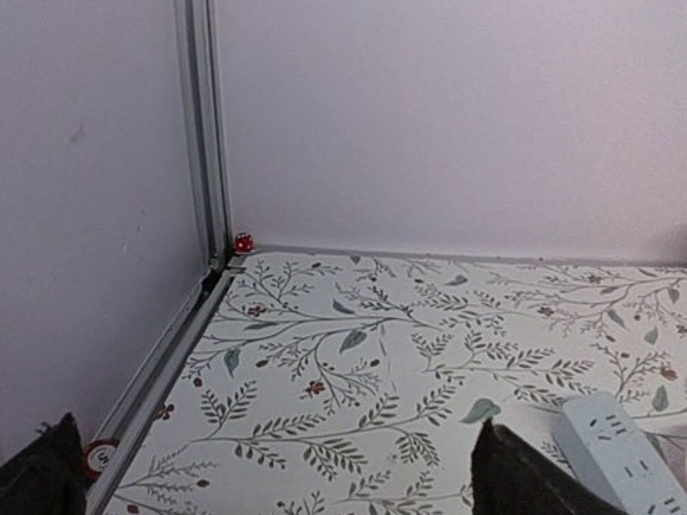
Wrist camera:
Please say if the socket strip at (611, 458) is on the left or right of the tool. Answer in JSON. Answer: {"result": "right"}
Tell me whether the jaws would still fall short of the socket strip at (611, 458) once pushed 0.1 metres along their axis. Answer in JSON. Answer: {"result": false}
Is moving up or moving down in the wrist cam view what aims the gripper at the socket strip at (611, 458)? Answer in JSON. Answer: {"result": "down"}
